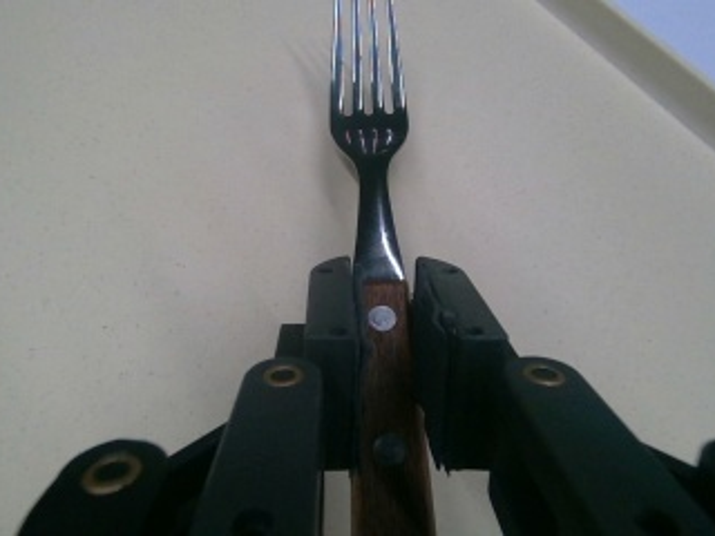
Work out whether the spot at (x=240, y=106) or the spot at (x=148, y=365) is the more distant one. The spot at (x=240, y=106).
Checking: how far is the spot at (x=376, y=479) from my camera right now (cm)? 8.0 centimeters.
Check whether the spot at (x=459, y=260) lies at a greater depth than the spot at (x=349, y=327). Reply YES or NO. YES.
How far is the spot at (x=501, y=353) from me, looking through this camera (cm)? 7.5 centimeters.
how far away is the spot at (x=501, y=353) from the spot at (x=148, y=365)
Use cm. 9.0 centimeters.
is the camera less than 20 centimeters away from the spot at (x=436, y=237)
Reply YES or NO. YES.
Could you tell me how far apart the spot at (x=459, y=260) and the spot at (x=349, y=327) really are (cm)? 7.5 centimeters.
